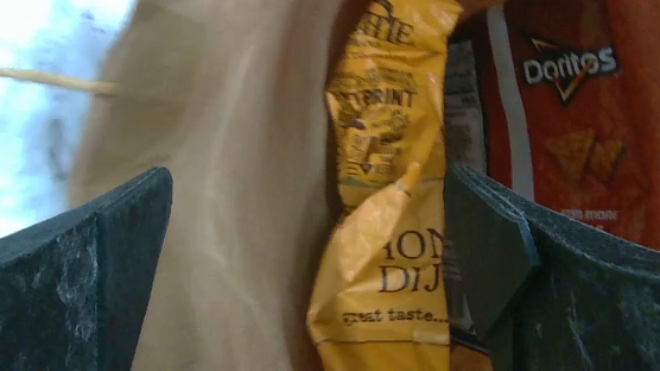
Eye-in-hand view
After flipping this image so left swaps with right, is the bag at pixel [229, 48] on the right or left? Right
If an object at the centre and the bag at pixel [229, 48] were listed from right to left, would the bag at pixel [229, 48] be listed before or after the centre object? After
